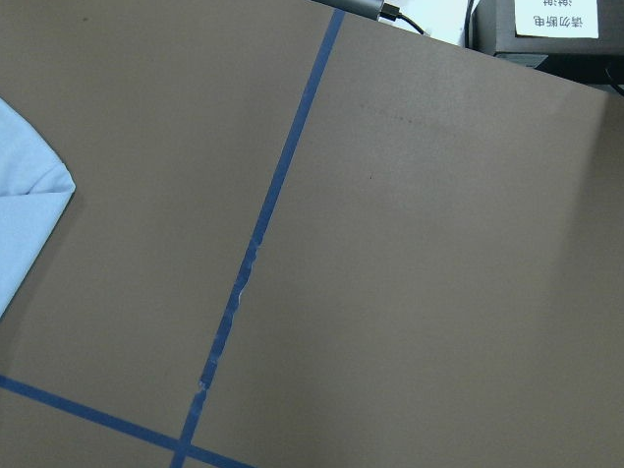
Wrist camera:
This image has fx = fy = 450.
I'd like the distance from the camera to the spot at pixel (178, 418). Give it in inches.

Close to 14.9 inches.

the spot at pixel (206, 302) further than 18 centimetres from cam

Yep

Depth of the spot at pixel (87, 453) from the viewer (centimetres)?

37.8 centimetres or so.

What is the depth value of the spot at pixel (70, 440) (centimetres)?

Estimated at 37.9 centimetres.

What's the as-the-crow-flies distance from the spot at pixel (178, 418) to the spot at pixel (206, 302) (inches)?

Around 3.9 inches.

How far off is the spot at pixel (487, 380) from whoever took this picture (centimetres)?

37.8 centimetres.

